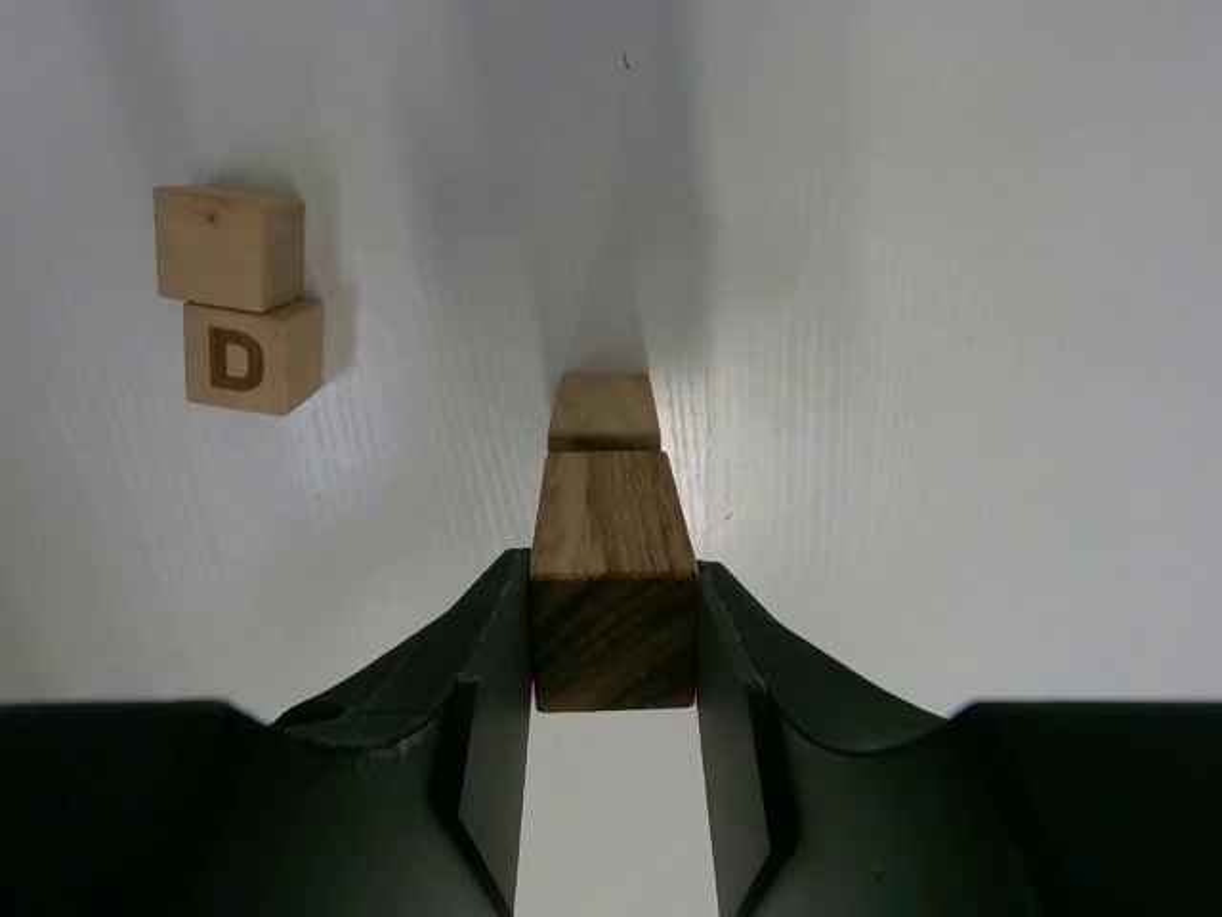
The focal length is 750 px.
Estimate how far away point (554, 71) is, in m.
0.21
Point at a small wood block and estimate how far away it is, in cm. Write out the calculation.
Location: (613, 562)
Edge pixels: (531, 583), (695, 579)
Size in pixels = sqrt((695 - 531)^2 + (583 - 579)^2) = 164 px
Physical size: about 2.8 cm
Depth = focal length * physical size / size in pixels = 750 * 2.8 / 164 = 12.8 cm
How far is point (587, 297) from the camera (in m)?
0.24
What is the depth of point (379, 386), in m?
0.25
